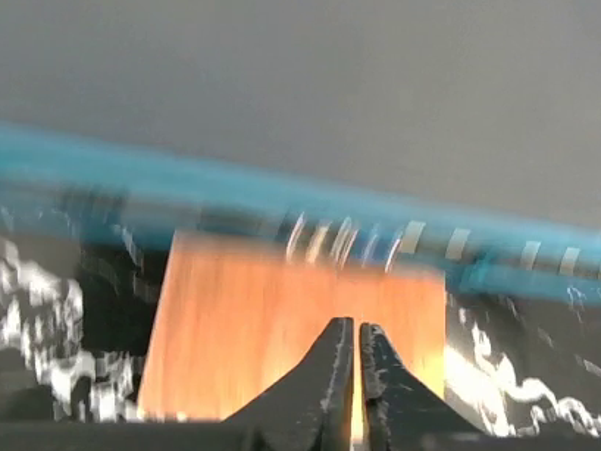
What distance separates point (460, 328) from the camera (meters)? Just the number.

0.472

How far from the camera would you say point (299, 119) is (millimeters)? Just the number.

147

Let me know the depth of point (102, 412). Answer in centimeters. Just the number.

38.7

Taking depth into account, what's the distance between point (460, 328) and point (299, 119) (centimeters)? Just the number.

37.0

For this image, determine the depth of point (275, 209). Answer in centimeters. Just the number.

15.0

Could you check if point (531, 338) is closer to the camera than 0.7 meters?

yes

